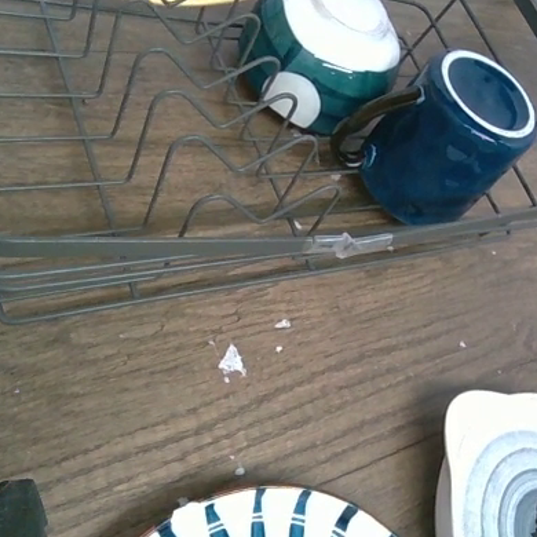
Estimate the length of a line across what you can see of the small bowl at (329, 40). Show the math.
Physical size: about 10.4 cm
Opposite edges: (258, 94), (380, 3)
Apparent size = sqrt((380 - 258)^2 + (94 - 3)^2) = 152 px
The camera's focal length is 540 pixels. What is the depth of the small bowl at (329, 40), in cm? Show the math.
Depth = focal length * physical size / apparent size = 540 * 10.4 / 152 = 36.9 cm
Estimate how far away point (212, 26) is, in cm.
40.6
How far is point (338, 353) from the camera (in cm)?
33.1
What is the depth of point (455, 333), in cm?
38.4
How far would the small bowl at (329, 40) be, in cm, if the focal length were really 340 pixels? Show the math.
Depth = focal length * physical size / apparent size = 340 * 10.4 / 152 = 23.3 cm
